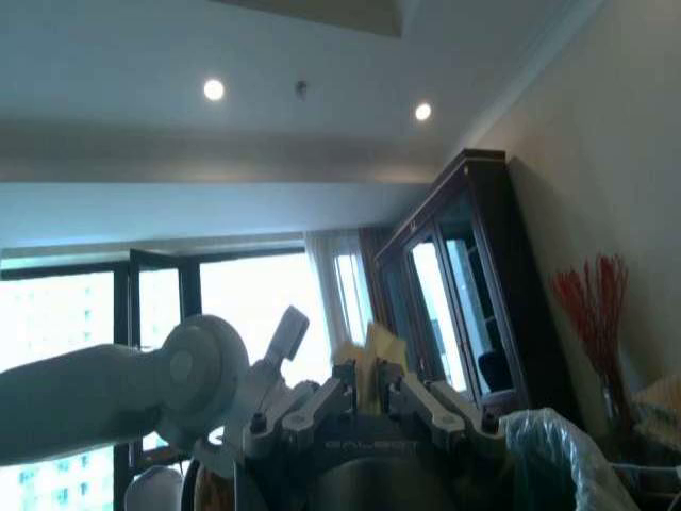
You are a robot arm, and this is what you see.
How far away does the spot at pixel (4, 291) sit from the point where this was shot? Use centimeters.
275.7 cm
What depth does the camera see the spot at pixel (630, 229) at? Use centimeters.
189.7 cm
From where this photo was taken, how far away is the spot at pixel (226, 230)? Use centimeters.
303.5 cm
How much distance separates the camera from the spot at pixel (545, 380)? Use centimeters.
215.4 cm
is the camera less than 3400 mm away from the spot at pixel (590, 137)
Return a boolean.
True
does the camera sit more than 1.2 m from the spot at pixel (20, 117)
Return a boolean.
True
